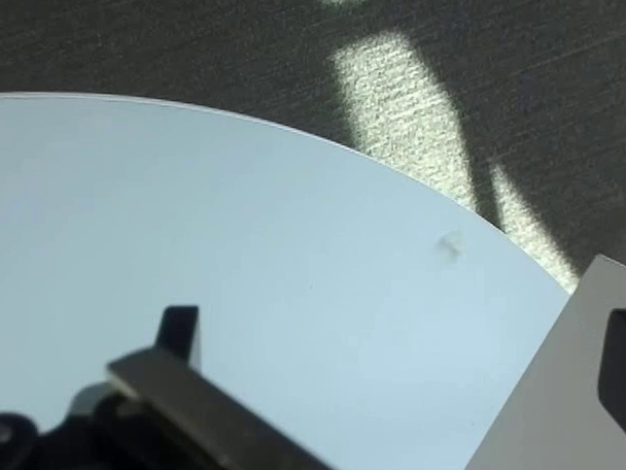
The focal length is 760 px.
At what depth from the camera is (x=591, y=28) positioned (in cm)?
130.2

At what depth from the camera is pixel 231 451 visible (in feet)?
0.301

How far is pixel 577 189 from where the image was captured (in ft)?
4.572

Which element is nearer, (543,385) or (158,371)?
(158,371)

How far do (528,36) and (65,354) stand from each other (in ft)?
3.462

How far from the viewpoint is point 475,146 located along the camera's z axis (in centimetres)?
130.2

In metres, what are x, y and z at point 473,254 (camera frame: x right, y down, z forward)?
(0.101, 0.012, 0.490)

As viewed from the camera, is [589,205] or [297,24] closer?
[297,24]

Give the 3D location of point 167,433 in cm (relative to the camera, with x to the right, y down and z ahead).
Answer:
(-2.0, 2.7, 10.1)

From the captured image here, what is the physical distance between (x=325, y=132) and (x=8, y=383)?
2.790 ft

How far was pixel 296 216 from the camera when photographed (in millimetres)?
446

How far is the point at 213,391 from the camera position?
107 millimetres

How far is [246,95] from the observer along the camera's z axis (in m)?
1.156

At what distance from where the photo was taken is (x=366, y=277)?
0.472 metres

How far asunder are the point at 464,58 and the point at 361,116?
7.71 inches

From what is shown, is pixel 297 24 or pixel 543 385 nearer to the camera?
pixel 543 385

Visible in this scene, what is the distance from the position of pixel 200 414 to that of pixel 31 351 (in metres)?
0.355

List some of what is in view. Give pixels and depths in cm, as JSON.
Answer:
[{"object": "round white table", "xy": [11, 244], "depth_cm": 40.2}]
